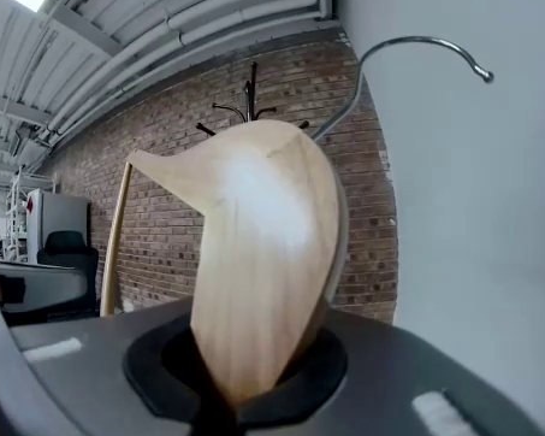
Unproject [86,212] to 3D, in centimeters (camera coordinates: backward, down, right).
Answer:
(-128.5, -1.7, -189.2)

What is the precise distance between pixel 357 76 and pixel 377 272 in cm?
111.7

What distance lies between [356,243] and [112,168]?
205.2 centimetres

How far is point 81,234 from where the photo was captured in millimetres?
936

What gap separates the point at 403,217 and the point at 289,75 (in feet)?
3.419

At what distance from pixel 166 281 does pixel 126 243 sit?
0.514 metres

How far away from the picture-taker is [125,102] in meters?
1.264

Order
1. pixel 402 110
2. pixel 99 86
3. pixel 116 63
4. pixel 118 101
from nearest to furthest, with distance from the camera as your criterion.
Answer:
pixel 402 110 → pixel 116 63 → pixel 99 86 → pixel 118 101

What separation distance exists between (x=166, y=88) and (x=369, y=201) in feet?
5.696

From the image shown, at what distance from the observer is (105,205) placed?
50.80 inches

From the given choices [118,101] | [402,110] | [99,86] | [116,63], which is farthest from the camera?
[118,101]

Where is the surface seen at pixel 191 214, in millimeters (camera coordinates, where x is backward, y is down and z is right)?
(-1097, -15, -519)

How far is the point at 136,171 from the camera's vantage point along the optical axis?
120.2cm

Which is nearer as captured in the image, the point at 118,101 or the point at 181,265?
the point at 181,265

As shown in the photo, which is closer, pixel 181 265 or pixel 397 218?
pixel 397 218

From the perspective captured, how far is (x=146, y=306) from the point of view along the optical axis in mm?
1189

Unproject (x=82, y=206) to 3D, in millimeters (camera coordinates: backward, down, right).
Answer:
(-1242, -78, -1903)

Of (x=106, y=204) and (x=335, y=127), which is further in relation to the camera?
(x=106, y=204)

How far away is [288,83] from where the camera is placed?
0.970m

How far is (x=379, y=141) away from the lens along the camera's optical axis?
0.878 meters

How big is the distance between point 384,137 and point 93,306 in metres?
2.230

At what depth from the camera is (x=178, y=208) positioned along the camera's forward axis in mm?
1116

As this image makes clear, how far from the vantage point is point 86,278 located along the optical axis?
90.7cm
